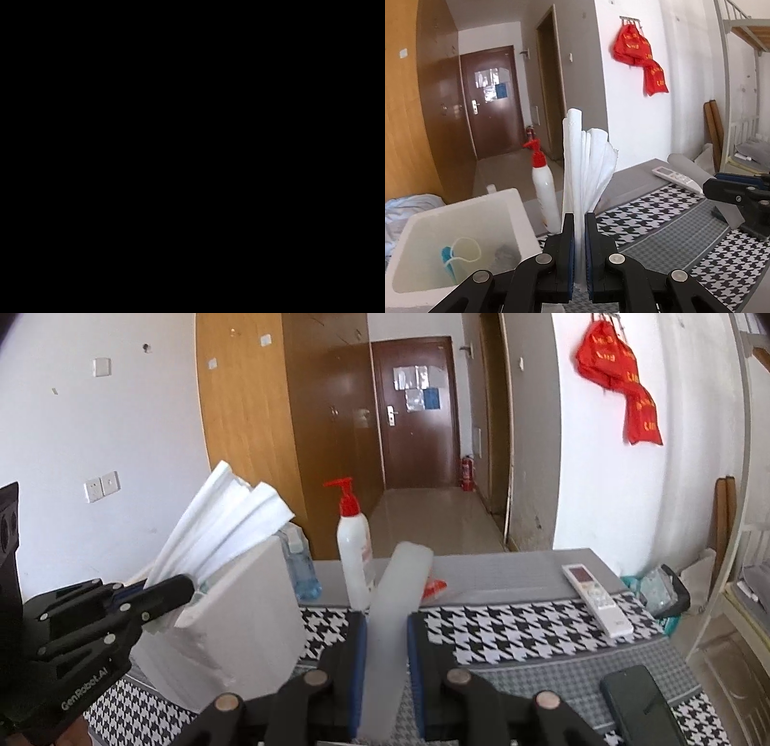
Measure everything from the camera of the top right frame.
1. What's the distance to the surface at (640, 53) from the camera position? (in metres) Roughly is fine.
1.3 meters
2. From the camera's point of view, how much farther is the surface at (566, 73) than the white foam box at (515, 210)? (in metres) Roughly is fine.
1.7 meters
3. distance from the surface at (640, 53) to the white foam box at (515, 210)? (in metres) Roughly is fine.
1.4 meters
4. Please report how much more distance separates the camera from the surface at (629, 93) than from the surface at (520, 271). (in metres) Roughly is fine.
1.4 meters
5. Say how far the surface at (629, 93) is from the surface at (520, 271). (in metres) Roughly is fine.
1.6 meters
